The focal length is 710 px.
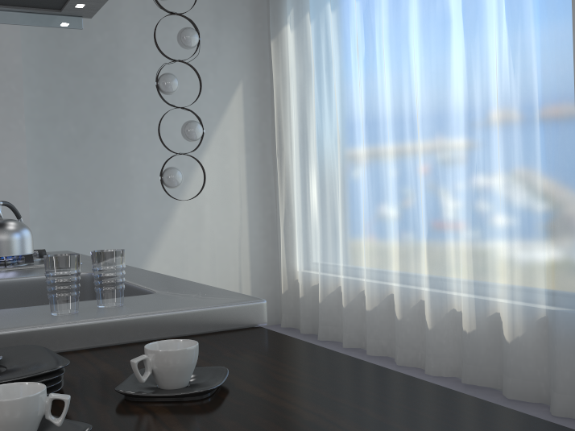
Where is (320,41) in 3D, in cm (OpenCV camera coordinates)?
(24, -131, 537)

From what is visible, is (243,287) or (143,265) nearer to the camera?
(143,265)

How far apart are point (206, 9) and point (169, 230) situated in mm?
1889

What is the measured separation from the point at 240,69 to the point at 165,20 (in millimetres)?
753

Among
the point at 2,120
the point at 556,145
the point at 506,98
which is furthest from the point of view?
the point at 2,120

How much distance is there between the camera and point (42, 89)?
17.7 feet

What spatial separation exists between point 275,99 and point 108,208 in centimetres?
164

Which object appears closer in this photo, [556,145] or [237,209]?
[556,145]

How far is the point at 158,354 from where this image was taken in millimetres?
999

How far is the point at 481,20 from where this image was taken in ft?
12.8

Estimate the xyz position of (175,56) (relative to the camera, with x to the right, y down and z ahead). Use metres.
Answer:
(-0.92, -1.31, 5.88)

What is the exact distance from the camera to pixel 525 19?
3.64 meters

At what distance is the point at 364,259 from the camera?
4946mm

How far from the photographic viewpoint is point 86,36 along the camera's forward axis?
554 centimetres

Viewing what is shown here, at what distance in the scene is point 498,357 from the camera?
3948mm

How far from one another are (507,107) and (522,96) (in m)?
0.09

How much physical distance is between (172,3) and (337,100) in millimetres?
1746

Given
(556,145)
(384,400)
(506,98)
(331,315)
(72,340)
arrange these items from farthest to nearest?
(331,315), (506,98), (556,145), (72,340), (384,400)

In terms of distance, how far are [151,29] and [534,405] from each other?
4027 millimetres

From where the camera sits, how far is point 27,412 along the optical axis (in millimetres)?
784

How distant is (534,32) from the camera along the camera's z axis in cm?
362

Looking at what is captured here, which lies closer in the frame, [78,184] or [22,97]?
[22,97]

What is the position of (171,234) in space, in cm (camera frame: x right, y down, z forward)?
(-95, 15, 587)
